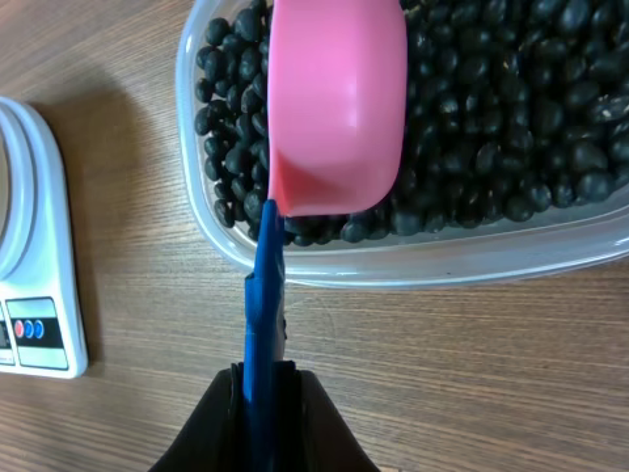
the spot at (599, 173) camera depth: 13.2cm
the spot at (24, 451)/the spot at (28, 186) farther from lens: the spot at (24, 451)
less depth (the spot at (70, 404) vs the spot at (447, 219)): the spot at (447, 219)
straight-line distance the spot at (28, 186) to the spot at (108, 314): 10.4cm
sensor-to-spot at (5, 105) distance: 28.5cm
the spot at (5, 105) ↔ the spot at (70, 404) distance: 23.2cm
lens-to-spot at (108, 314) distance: 28.8cm
